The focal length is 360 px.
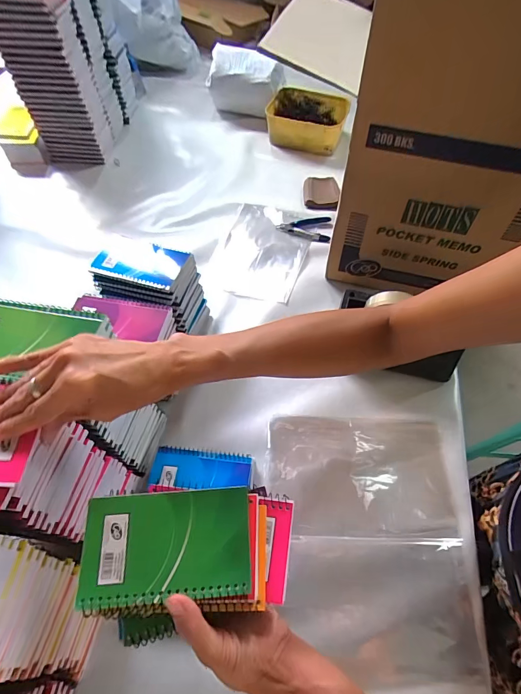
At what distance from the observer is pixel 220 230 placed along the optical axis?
80.2 cm

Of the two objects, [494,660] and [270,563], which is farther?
[494,660]

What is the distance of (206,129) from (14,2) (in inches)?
17.29

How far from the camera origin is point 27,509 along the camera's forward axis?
0.943ft

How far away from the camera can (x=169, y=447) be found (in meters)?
0.496

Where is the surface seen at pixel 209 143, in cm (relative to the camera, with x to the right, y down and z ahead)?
(-12.7, -51.5, 102.6)

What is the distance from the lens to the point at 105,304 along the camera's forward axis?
0.529m

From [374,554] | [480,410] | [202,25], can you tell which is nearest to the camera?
[374,554]

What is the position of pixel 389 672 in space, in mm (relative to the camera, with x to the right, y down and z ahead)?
(149, 378, 359)

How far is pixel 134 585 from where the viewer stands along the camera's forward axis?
0.850 ft

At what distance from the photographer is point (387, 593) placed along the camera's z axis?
15.39 inches

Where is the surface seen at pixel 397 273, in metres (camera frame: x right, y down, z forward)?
(0.253, -0.127, 0.664)

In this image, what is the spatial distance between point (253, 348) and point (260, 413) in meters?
0.252

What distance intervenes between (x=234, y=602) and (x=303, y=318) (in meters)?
0.251

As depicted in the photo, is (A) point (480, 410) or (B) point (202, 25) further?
(A) point (480, 410)

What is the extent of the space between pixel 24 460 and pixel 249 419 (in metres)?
0.319

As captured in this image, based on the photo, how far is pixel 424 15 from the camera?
1.367ft

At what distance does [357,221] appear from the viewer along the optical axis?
60.9 cm

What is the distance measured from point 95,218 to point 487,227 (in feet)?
2.610

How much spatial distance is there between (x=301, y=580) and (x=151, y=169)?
37.48 inches

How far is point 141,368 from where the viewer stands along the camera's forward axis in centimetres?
28.6

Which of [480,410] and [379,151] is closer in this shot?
[379,151]

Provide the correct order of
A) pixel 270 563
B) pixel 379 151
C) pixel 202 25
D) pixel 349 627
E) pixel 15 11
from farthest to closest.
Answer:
pixel 202 25
pixel 15 11
pixel 379 151
pixel 349 627
pixel 270 563
